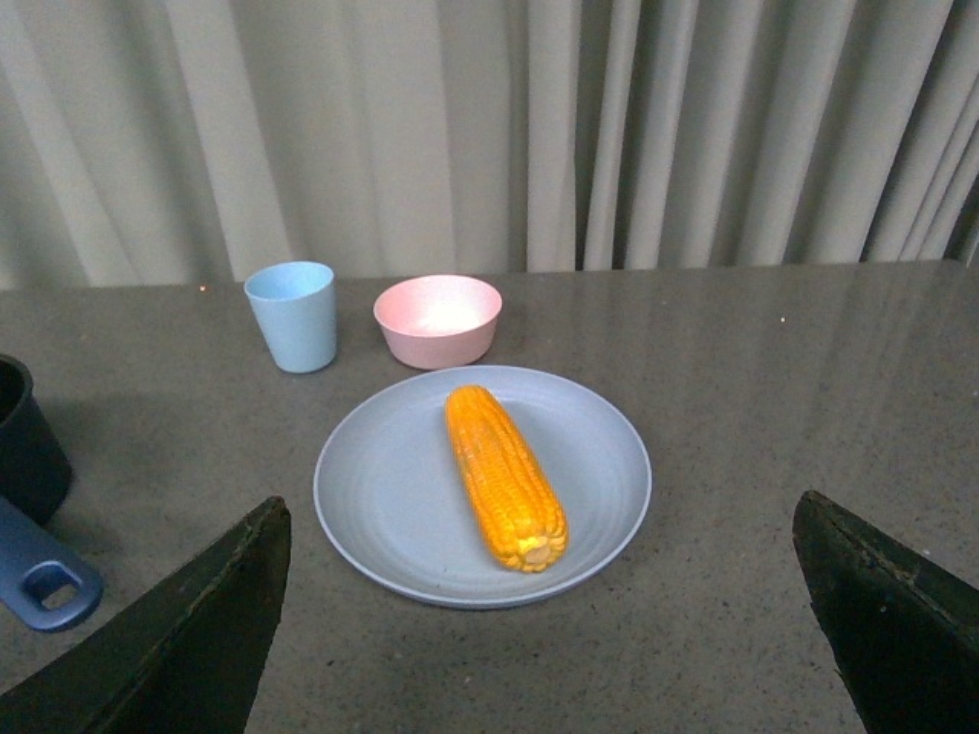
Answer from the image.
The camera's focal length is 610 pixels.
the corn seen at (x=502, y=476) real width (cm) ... 4.9
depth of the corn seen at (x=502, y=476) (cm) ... 36.9
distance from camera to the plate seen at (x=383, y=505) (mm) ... 409
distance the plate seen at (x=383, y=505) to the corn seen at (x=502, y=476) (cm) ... 9.3
